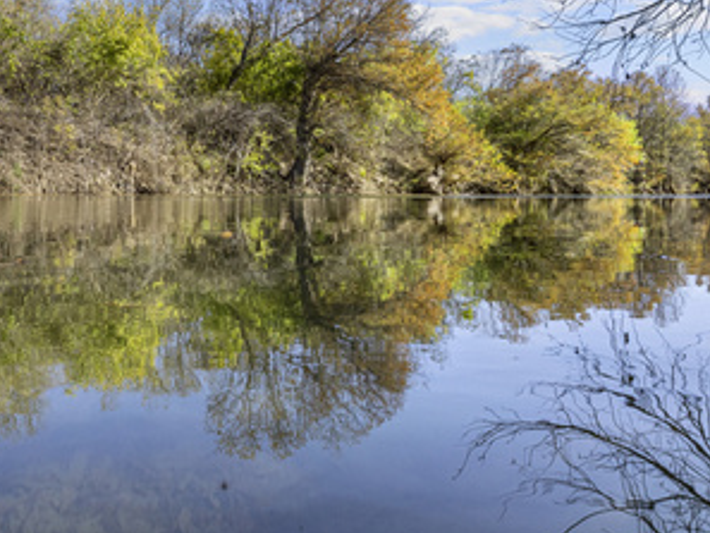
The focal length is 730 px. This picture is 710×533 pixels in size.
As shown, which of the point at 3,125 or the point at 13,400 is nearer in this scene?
the point at 13,400

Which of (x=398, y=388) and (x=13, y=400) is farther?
(x=398, y=388)

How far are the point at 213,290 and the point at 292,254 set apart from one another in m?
2.44

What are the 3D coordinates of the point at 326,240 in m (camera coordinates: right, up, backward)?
(-0.40, 0.35, -9.27)

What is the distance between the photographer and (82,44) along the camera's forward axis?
22.2m

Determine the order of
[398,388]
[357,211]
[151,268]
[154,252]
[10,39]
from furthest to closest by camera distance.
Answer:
[10,39] > [357,211] > [154,252] > [151,268] > [398,388]

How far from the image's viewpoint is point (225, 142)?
26.2 m

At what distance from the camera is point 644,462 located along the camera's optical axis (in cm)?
237

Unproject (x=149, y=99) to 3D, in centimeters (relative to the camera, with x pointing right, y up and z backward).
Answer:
(-698, 568, -2370)

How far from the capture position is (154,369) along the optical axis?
10.1 feet

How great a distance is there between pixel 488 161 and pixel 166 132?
17.5m

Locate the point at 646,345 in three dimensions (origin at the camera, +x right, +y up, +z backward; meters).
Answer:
(1.39, -0.36, -3.95)

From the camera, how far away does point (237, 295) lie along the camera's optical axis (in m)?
4.94

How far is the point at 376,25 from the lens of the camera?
89.5 ft

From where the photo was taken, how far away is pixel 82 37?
72.5 feet

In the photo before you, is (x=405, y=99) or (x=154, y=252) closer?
(x=154, y=252)

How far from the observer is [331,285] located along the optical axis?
552 centimetres

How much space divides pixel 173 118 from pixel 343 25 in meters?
7.72

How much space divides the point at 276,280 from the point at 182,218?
7902mm

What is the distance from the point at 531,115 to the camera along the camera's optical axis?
3833 centimetres

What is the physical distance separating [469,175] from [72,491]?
112 ft

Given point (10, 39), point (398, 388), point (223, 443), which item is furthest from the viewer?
point (10, 39)

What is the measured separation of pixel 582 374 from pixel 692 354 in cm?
74
